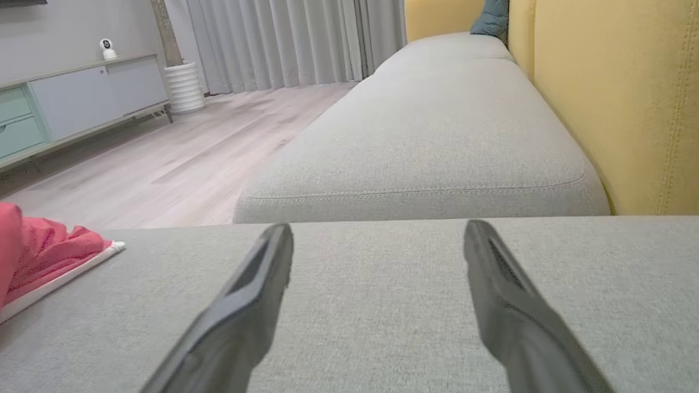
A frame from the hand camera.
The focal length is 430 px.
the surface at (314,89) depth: 361 cm
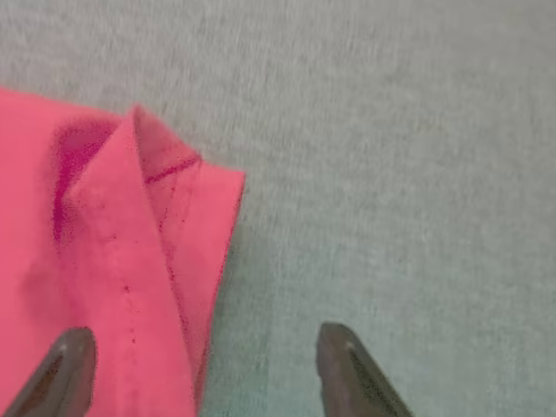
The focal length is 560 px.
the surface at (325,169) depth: 18 cm
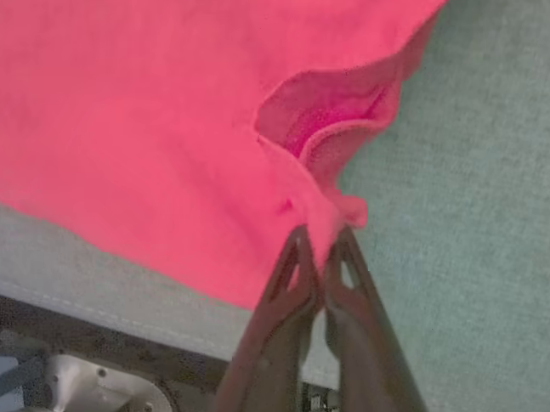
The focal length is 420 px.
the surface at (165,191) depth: 16 cm
